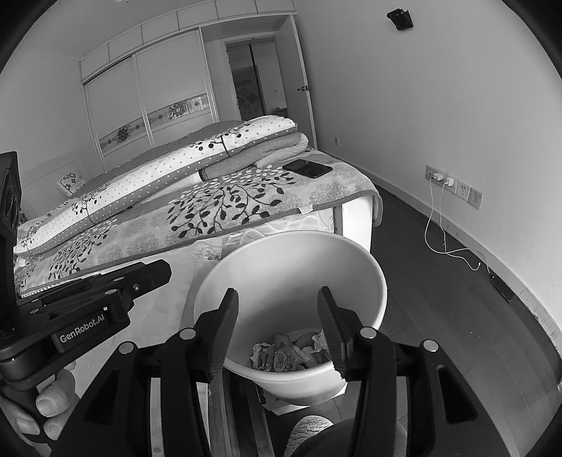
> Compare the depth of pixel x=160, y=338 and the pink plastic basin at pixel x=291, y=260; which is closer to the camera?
pixel x=160, y=338
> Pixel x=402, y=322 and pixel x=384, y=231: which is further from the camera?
pixel x=384, y=231
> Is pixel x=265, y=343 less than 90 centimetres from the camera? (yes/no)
yes
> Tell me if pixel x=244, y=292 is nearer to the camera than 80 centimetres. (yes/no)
yes
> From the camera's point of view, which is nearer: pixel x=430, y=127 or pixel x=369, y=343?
pixel x=369, y=343
